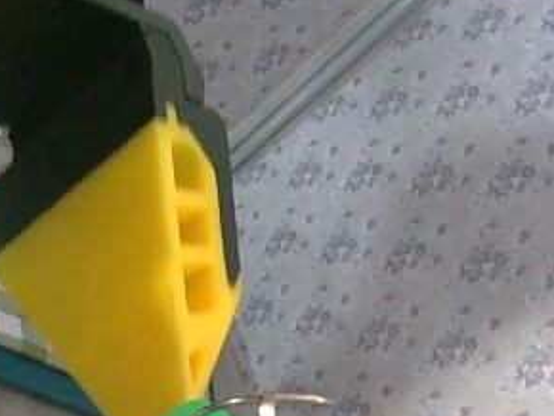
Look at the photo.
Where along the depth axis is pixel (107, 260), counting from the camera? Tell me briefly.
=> Roughly 15.0 centimetres.
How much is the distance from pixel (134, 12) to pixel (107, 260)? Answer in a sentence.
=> The distance is about 5.0 centimetres.
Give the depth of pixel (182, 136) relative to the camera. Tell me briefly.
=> 15.4 centimetres, roughly.
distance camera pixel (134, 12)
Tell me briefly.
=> Close to 15.4 centimetres.
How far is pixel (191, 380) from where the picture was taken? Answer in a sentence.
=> I'd say 14.1 centimetres.
